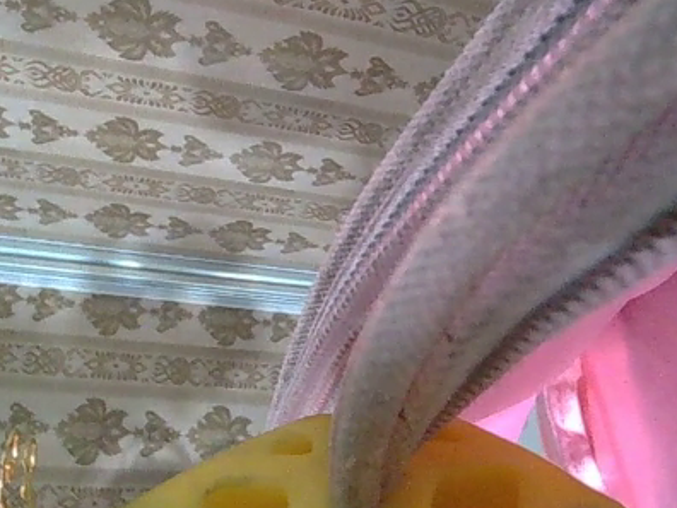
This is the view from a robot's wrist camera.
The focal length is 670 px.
From where this photo was taken, how far away is the spot at pixel (660, 149) (cm)?
Answer:
5.1 centimetres
From where this photo was taken, how far away is the spot at pixel (70, 142) (cm)?
Answer:
62.1 centimetres
From where this photo was taken, how far away is the spot at pixel (395, 226) (cm)?
Answer:
7.0 centimetres
From where this photo was taken, how far away is the spot at pixel (417, 373) (cm)?
Answer:
6.4 centimetres
From where this photo was taken, how far away is the spot at pixel (327, 221) (cm)?
Answer:
75.4 centimetres
From where this photo was taken, how far away is the spot at pixel (477, 315) (cm)?
Answer:
6.2 centimetres
